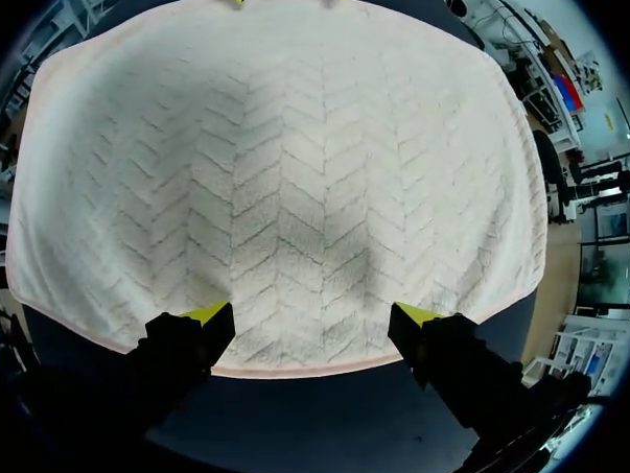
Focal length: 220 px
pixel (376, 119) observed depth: 13.9 cm
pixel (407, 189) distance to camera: 13.8 cm
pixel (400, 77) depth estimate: 14.7 cm
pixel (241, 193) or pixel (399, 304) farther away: pixel (241, 193)
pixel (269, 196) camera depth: 12.4 cm
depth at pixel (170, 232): 11.3 cm
